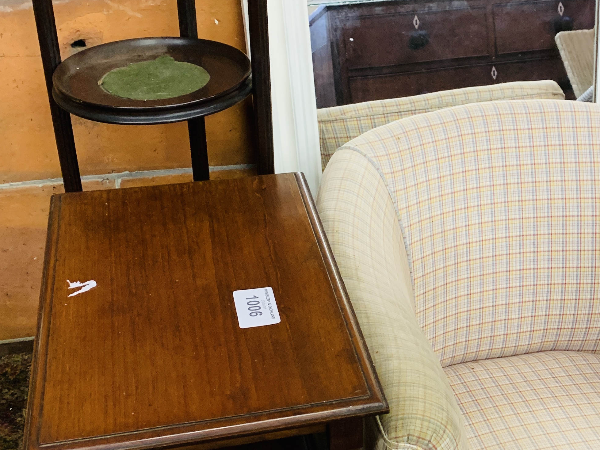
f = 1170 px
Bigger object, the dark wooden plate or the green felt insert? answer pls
the dark wooden plate
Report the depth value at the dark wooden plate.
1.38 m
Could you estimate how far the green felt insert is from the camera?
1.45 m
